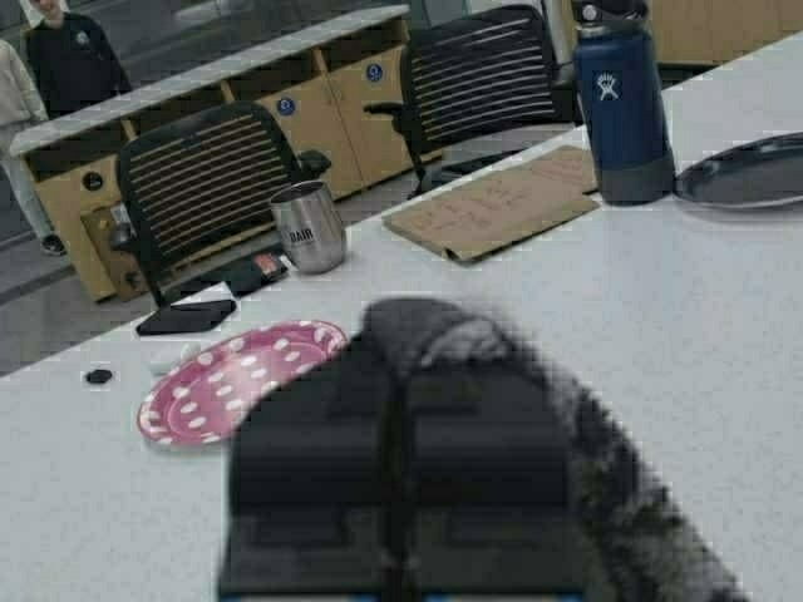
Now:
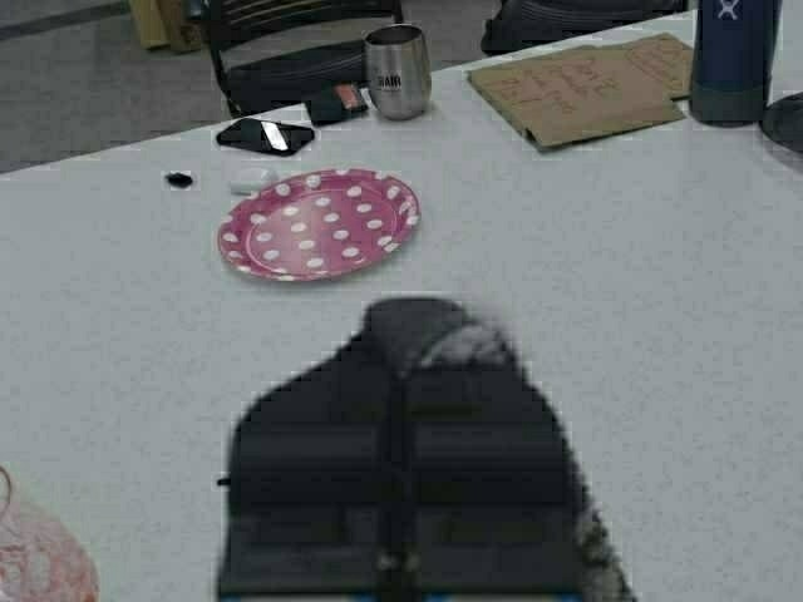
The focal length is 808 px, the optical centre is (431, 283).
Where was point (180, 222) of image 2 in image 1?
[98, 415]
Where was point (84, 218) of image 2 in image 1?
out of view
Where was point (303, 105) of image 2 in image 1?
[223, 284]
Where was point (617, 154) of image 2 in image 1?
[542, 251]
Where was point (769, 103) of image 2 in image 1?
[678, 172]
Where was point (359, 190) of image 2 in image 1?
[286, 341]
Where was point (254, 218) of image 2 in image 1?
[176, 392]
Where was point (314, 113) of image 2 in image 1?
[234, 285]
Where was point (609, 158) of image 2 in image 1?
[534, 256]
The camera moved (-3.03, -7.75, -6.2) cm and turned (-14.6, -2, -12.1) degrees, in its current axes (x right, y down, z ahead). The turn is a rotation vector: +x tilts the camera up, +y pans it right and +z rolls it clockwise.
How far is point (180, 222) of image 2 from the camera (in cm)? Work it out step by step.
Match in image 1: (98, 415)
Lens distortion: small
With the camera's turn undone = (98, 415) rotated by (14.6, 2, 12.1) degrees = (132, 140)
Parallax in y = 140 - 222 = -82 px
Pixels from centre = 140 - 283 = -143 px
Depth = (focal length × move down - pixels from centre × move ahead) / parallax = (808 × (-7.75) - (-143) × (-6.2)) / (-82) = (-6262 - 886.6) / (-82) = -7148.6 / (-82) = 87.2 cm
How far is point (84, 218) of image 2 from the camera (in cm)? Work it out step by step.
Match in image 1: out of view, so can't triangulate
Estimated depth ≈ 91.9 cm
